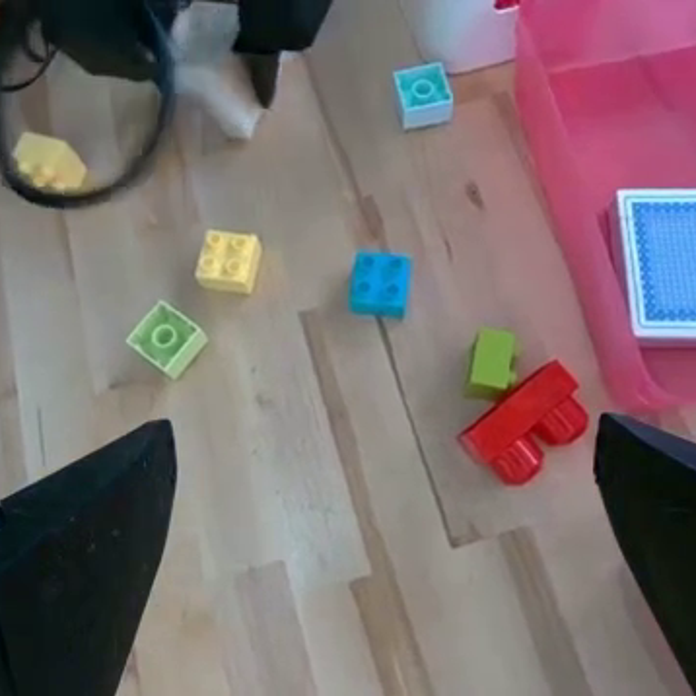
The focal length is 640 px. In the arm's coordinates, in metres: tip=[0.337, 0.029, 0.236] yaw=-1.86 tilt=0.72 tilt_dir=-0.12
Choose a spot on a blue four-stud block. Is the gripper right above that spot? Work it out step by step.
Blue four-stud block: pixel (380, 269)
Going straight down, the gripper lands at: (425, 534)
Gap right in the image ≈ -0.020 m
Gap up in the image ≈ 0.145 m
Image right, in the arm's axes = (cos(yaw), sin(yaw)) = (cos(-1.86), sin(-1.86)) = (-0.285, -0.958)
Image up, in the arm's axes = (-sin(yaw), cos(yaw)) = (0.958, -0.285)
Move = gap right × image right + gap up × image up = -0.020 × (-0.285, -0.958) + 0.145 × (0.958, -0.285) = (0.145, -0.022) m
Goal = tip + move = (0.337, 0.029) + (0.145, -0.022) = (0.482, 0.007) m
Distance to move = √(0.145² + (-0.022)²) = 0.147 m
Lined up (within 0.02 m)? 0.147 ≥ 0.02, so no
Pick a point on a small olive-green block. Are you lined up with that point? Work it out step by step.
Small olive-green block: pixel (164, 339)
Going straight down, the gripper lands at: (425, 534)
Gap right in the image ≈ -0.146 m
Gap up in the image ≈ 0.107 m
Image right, in the arm's axes = (cos(yaw), sin(yaw)) = (cos(-1.86), sin(-1.86)) = (-0.285, -0.958)
Image up, in the arm's axes = (-sin(yaw), cos(yaw)) = (0.958, -0.285)
Move = gap right × image right + gap up × image up = -0.146 × (-0.285, -0.958) + 0.107 × (0.958, -0.285) = (0.144, 0.109) m
Goal = tip + move = (0.337, 0.029) + (0.144, 0.109) = (0.481, 0.138) m
Distance to move = √(0.144² + 0.109²) = 0.181 m
Lined up (within 0.02 m)? 0.181 ≥ 0.02, so no
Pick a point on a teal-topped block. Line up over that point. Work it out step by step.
Teal-topped block: pixel (424, 90)
Going straight down, the gripper lands at: (425, 534)
Gap right in the image ≈ 0.010 m
Gap up in the image ≈ 0.270 m
Image right, in the arm's axes = (cos(yaw), sin(yaw)) = (cos(-1.86), sin(-1.86)) = (-0.285, -0.958)
Image up, in the arm's axes = (-sin(yaw), cos(yaw)) = (0.958, -0.285)
Move = gap right × image right + gap up × image up = 0.010 × (-0.285, -0.958) + 0.270 × (0.958, -0.285) = (0.256, -0.087) m
Goal = tip + move = (0.337, 0.029) + (0.256, -0.087) = (0.593, -0.058) m
Distance to move = √(0.256² + (-0.087)²) = 0.270 m
Lined up already (within 0.02 m)? 0.270 ≥ 0.02, so no
